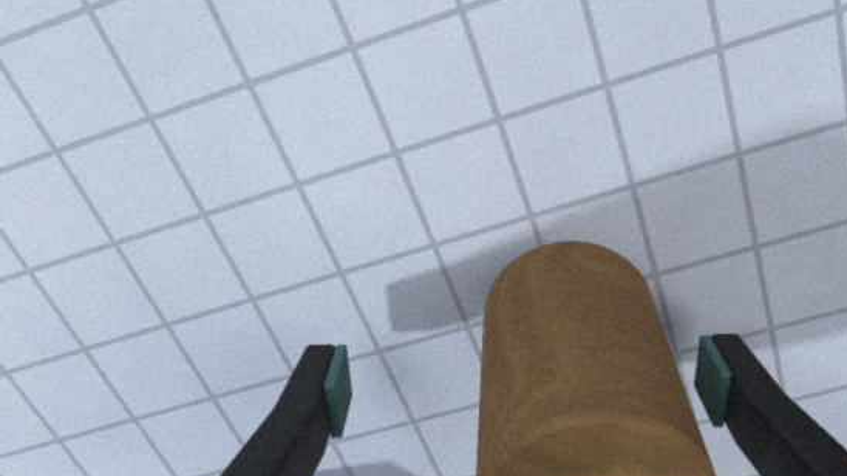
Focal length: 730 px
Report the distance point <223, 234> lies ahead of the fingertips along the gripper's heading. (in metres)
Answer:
0.021 m
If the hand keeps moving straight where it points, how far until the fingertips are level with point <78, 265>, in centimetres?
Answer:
2.3 cm
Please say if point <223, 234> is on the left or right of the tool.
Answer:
left
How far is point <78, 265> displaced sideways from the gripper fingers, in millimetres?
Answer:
left by 110 mm
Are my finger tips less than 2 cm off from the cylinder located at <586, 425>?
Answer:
no
